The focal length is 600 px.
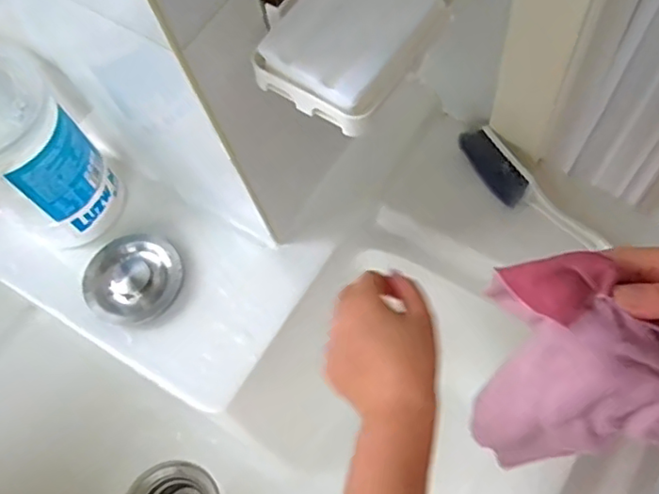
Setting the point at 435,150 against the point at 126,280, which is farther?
the point at 435,150

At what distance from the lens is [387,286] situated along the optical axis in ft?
1.54

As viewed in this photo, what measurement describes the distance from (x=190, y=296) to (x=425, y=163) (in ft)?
0.88

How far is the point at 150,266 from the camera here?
555 millimetres

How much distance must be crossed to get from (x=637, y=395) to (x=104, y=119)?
489 mm

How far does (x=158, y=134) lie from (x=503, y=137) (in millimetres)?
322

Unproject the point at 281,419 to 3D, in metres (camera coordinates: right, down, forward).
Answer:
(-0.054, 0.205, 0.723)

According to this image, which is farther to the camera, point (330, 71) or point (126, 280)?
point (126, 280)

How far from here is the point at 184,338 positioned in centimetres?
54.5

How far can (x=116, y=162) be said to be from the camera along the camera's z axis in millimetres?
620

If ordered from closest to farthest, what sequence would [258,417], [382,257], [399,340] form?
[399,340]
[382,257]
[258,417]

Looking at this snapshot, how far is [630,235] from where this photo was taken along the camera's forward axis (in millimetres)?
563

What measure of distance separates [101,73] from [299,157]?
17.5 cm

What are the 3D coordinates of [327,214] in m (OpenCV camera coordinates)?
(0.000, -0.031, 0.581)

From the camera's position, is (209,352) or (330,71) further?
(209,352)

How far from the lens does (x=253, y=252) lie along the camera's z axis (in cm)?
57.3

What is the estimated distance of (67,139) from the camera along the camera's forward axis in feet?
1.65

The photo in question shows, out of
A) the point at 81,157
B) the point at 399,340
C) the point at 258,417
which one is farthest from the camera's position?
the point at 258,417

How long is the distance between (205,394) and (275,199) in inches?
7.09

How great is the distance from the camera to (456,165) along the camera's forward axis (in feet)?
2.07

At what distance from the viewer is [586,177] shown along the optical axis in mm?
872

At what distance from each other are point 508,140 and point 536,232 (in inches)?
4.25

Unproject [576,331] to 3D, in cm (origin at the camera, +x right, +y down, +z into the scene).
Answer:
(13.2, 4.5, 30.7)
